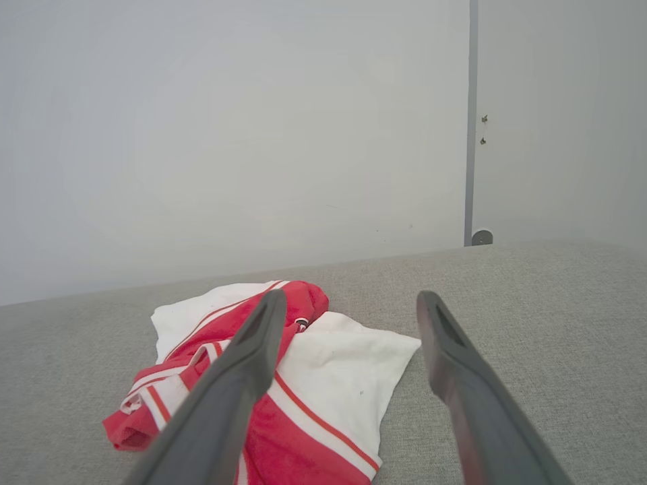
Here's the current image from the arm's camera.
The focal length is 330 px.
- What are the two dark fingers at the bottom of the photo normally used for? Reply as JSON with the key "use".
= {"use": "gripping objects"}
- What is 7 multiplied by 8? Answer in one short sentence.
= Seven multiplied by eight is 56.
- Estimate the distance from the camera to the garment at 327,377. I need it in cm. Roughly is fine. Just the number.
= 23
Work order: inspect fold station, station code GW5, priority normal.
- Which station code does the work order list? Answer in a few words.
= Station code GW5
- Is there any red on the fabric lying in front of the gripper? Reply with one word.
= Yes
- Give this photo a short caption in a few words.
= Crumpled cloth on a grey surface
- Is the spot at 438,364 more in the foreground than the spot at 70,438? (yes/no)
= yes
